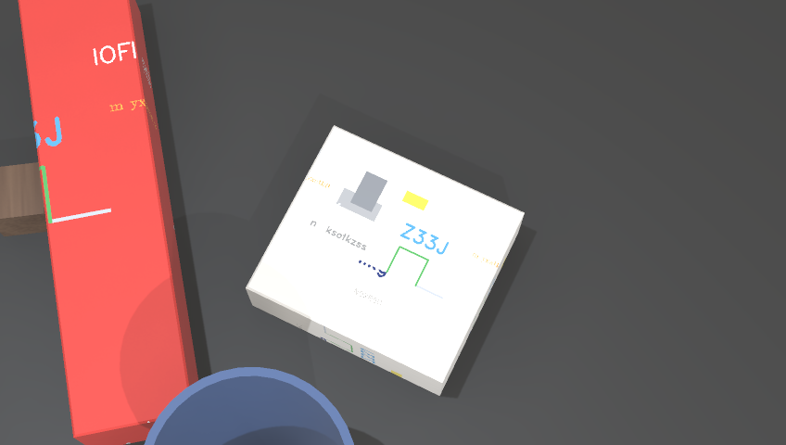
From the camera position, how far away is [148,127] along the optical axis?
51.3 centimetres

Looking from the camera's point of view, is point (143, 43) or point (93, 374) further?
point (143, 43)

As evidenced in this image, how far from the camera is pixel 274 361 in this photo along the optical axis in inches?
20.51

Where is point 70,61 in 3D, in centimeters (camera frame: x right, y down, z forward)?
(-13.0, -6.5, 52.1)

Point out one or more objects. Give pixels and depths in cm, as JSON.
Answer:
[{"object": "block", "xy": [21, 200], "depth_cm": 51.8}]

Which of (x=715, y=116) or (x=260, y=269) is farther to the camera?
(x=715, y=116)

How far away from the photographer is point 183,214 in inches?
21.25

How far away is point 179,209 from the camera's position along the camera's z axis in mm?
540

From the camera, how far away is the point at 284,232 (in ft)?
1.664

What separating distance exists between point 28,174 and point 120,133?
0.044m

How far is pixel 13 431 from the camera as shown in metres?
0.512

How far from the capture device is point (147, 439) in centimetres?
41.5

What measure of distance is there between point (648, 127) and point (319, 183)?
0.147 metres

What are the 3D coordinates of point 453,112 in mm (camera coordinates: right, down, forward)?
(26, -47, 554)

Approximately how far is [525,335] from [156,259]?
5.95 inches

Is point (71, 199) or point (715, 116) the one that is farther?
point (715, 116)

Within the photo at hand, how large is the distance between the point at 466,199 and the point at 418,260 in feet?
0.103

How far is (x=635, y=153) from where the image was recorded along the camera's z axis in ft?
1.801
